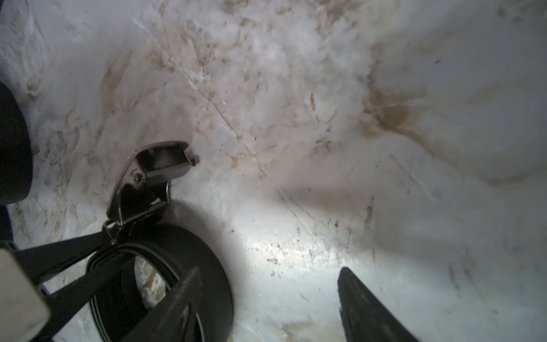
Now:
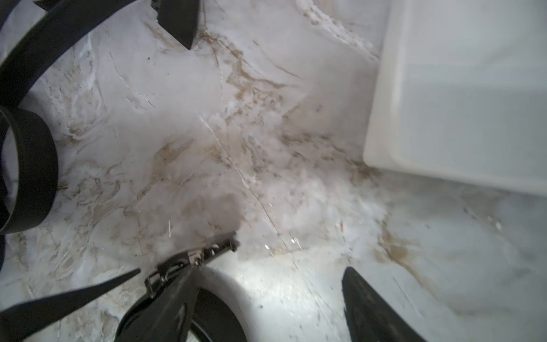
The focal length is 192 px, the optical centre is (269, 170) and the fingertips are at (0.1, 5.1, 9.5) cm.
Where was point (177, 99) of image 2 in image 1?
[107, 6]
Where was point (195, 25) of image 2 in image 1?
out of view
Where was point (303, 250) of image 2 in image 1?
[270, 149]
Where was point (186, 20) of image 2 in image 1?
out of view
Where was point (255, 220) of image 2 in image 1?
[211, 128]
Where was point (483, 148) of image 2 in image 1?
out of view
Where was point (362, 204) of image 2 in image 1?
[336, 61]
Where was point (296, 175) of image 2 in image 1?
[247, 51]
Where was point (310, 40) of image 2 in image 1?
out of view
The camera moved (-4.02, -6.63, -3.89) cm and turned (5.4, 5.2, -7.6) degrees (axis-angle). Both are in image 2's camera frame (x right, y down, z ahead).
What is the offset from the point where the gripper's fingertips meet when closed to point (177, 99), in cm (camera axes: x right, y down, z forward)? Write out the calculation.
In image 1: (107, 6)
Lens distortion: small
Corrected for the turn = (107, 6) rotated by (-5.4, -5.2, 7.6) degrees = (112, 4)
Disparity in y = 4 - 99 = -95 px
Pixels from centre = 4 - 170 = -166 px
Depth = (focal length · move down - pixels from centre · move ahead) / disparity = (192 · (-6.63) - (-166) · (-3.89)) / (-95) = (-1272.96 - 645.74) / (-95) = -1918.7 / (-95) = 20.2 cm
Right of the camera ≈ -9.7 cm
Down from the camera ≈ -7.0 cm
Offset = (right, down, depth) - fingertips = (-9.7, -7.0, 20.2) - (0.1, 5.1, 9.5) = (-9.8, -12.1, 10.7) cm
Would closing now pinch that exact spot? no
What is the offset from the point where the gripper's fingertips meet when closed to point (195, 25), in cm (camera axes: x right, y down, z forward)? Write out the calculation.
In image 1: out of view, so can't triangulate
Depth by eye ≈ 19.6 cm
Right of the camera ≈ -7.5 cm
Down from the camera ≈ -13.8 cm
Offset = (right, down, depth) - fingertips = (-7.5, -13.8, 19.6) - (0.1, 5.1, 9.5) = (-7.6, -18.9, 10.1) cm
Would closing now pinch that exact spot? no
